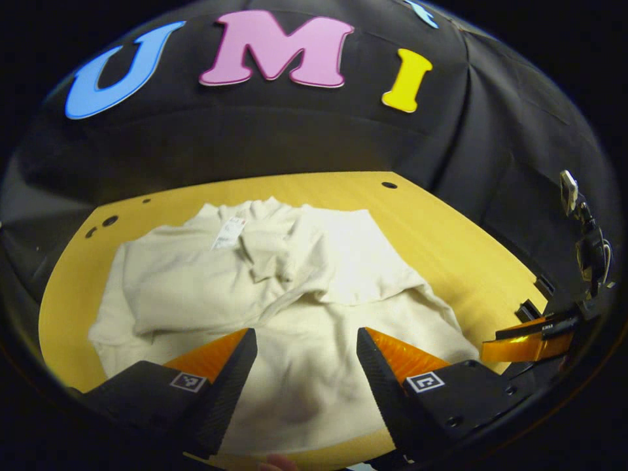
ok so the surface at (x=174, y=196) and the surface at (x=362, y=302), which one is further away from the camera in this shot the surface at (x=174, y=196)
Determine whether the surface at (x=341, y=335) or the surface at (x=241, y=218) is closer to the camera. the surface at (x=341, y=335)
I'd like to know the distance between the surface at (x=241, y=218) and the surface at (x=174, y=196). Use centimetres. ~27 cm
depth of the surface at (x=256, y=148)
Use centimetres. ~51 cm
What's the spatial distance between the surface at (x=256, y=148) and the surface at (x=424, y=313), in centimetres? ~56 cm
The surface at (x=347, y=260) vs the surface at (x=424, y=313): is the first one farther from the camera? yes
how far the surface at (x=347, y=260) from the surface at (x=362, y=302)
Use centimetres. ~7 cm
